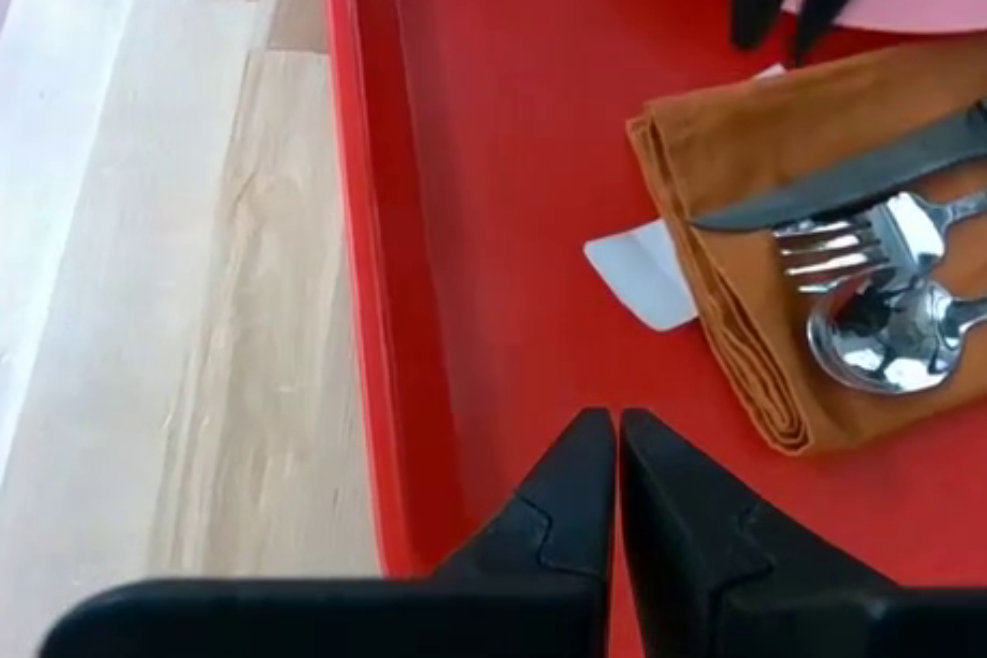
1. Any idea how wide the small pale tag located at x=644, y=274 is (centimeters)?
2.3
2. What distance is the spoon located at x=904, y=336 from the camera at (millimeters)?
211
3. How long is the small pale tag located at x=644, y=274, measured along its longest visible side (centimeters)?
3.4
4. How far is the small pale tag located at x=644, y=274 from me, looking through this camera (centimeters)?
22.4
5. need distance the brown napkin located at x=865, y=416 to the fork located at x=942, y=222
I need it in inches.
2.9
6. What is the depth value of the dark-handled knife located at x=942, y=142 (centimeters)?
23.2
